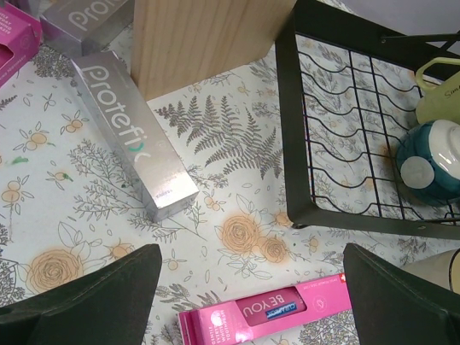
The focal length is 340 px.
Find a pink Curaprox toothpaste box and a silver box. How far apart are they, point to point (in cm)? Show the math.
Pink Curaprox toothpaste box: at (224, 324), depth ≈ 28.3 cm
Silver box: at (127, 123), depth ≈ 30.8 cm
Gap in the image plane ≈ 19.9 cm
Depth gap = 30.8 - 28.3 = 2.5 cm
Straight-line distance = sqrt(gap in the image plane^2 + depth gap^2) = sqrt(19.9^2 + 2.5^2) = 20.1 cm
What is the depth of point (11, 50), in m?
0.310
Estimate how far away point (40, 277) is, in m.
0.274
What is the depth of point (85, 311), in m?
0.085
